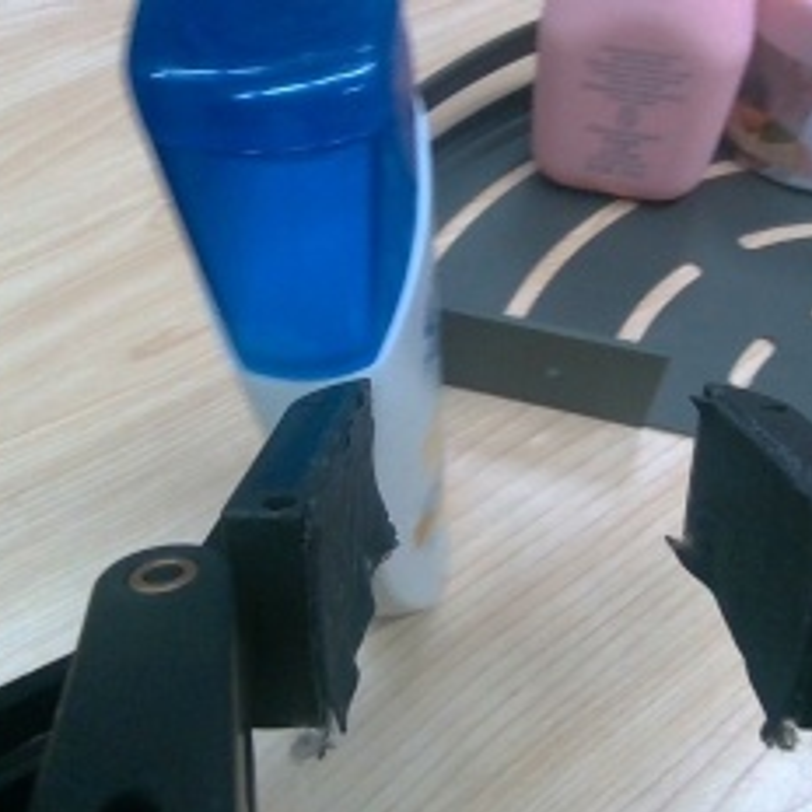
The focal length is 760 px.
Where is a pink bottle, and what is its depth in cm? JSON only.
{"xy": [642, 61], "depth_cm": 24.4}
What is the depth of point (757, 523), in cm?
8.8
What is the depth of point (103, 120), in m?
0.329
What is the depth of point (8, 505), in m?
0.236
